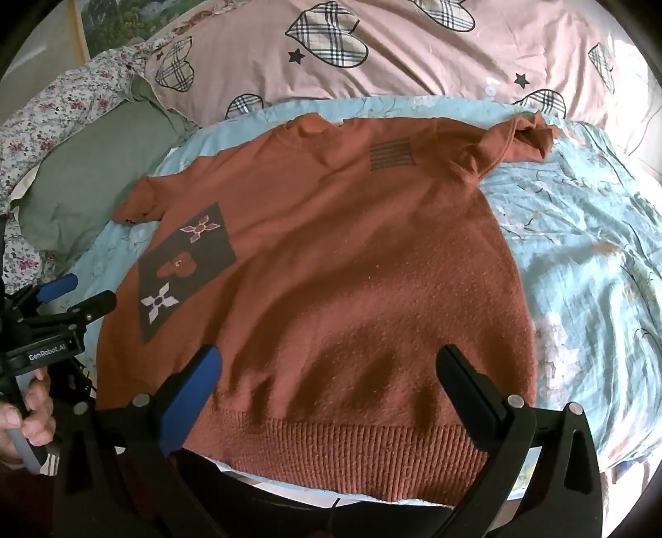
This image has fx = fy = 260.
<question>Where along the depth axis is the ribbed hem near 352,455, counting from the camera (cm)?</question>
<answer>11.0</answer>
